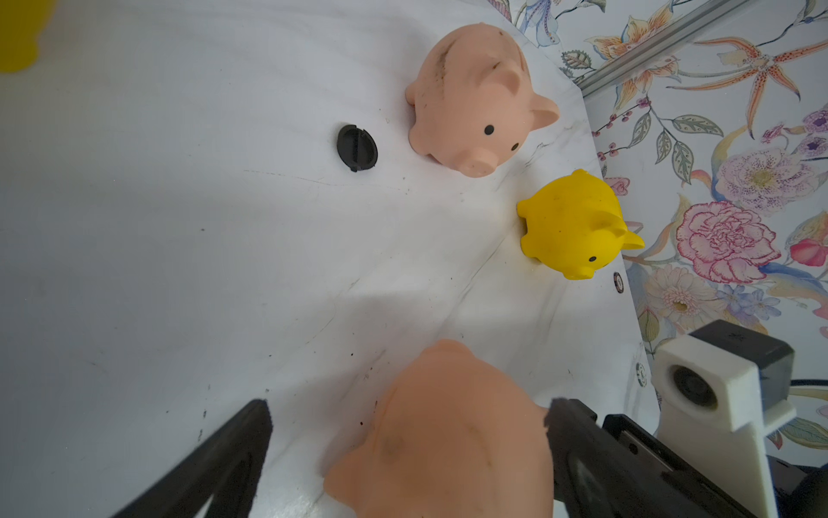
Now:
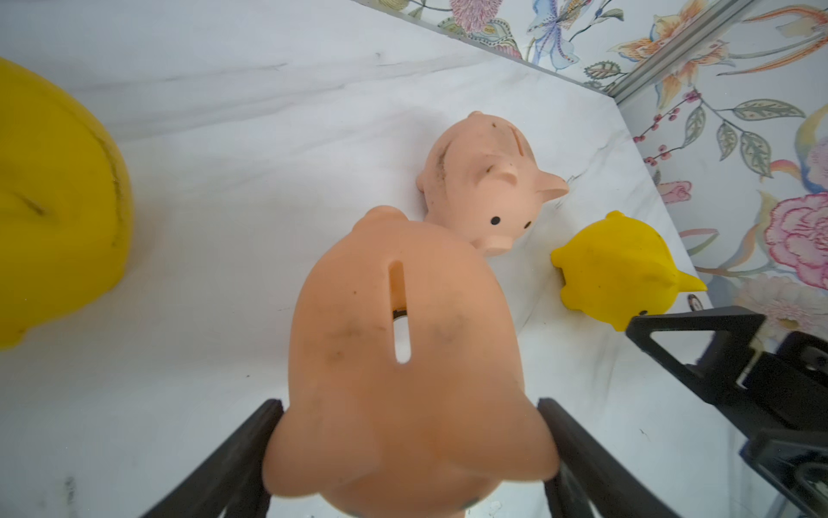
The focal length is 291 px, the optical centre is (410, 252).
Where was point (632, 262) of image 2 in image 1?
[592, 211]
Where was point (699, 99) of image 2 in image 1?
[648, 106]
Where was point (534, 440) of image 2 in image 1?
moved
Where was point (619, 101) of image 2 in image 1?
[585, 95]
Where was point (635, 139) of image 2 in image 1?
[593, 133]
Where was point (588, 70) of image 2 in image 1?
[564, 55]
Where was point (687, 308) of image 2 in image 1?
[612, 284]
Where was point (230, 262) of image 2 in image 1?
[192, 99]
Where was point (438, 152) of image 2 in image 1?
[440, 50]
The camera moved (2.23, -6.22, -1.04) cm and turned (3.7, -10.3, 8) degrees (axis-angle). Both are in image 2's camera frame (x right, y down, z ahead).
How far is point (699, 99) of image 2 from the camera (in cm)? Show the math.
In image 1: (648, 106)
Lens distortion: small, but non-square pixels can throw off triangulation
Estimated depth ≈ 58.9 cm
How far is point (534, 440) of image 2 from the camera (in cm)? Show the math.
In image 1: it moved, so can't triangulate
Estimated depth ≈ 7.3 cm
